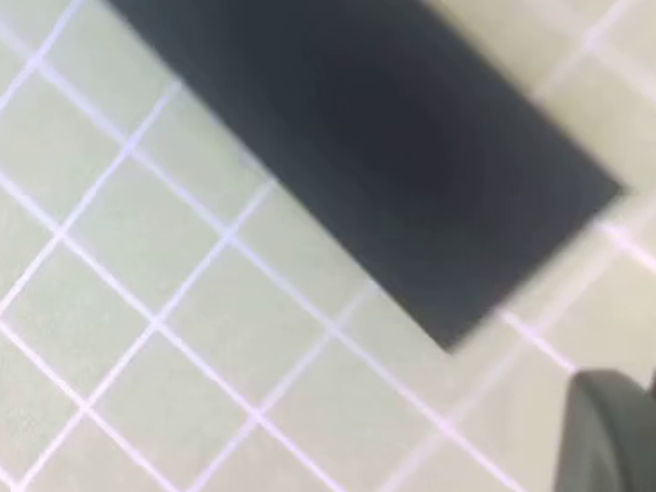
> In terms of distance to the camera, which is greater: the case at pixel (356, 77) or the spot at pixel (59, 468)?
the spot at pixel (59, 468)
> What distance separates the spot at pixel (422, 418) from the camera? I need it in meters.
approx. 0.37 meters
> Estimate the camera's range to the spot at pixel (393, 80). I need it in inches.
approx. 13 inches
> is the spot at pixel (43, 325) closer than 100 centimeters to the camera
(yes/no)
yes
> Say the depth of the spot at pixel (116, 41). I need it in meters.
approx. 0.40 meters
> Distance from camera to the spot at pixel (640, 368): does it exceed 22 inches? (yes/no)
no
